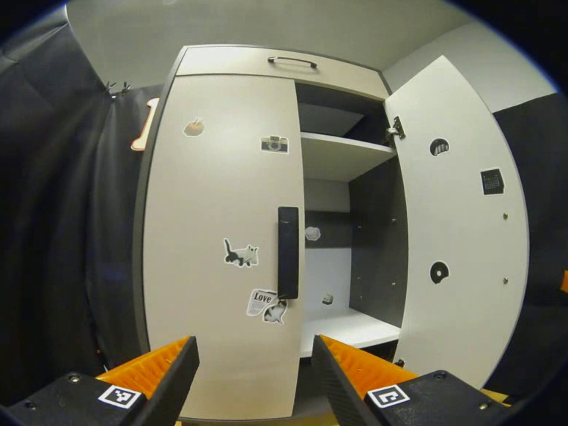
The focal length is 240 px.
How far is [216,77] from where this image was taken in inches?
15.47

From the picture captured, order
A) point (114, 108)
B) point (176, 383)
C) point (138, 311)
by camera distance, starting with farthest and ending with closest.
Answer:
point (114, 108) → point (138, 311) → point (176, 383)

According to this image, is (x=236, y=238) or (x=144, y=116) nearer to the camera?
(x=236, y=238)

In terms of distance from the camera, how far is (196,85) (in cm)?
37.7

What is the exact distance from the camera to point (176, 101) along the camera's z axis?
0.358 metres

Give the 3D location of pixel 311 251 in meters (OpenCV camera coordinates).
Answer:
(0.082, 0.124, 0.671)

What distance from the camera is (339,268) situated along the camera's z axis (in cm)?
68.0

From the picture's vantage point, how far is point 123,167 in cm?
70.0

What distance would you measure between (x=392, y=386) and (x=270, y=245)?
0.947 feet

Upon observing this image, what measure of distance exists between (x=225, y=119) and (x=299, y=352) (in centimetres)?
46.6

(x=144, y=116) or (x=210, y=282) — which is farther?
(x=144, y=116)

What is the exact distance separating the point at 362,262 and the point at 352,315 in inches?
6.76

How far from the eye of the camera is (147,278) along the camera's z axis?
0.947ft

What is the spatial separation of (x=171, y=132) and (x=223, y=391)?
51.6 centimetres

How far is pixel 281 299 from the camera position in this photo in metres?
0.298

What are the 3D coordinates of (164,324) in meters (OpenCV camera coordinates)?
(-0.177, 0.189, 0.281)

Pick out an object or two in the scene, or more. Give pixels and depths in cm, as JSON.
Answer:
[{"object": "white double-door shoe cabinet", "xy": [256, 64], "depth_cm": 42.4}]

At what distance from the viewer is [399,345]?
15.07 inches
